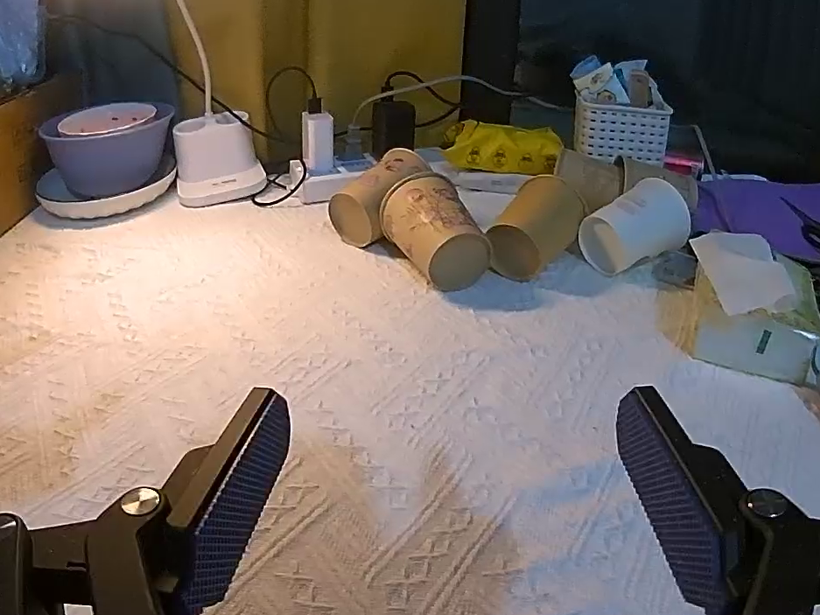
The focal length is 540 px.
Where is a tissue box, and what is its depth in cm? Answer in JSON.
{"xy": [754, 320], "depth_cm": 30.9}
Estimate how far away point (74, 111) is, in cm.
53.1
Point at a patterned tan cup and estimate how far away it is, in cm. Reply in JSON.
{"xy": [437, 230], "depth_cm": 39.8}
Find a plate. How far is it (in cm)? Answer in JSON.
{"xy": [105, 207], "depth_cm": 45.4}
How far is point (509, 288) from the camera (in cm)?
42.1
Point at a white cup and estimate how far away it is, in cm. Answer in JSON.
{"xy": [634, 220], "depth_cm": 42.5}
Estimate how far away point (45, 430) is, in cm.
23.9
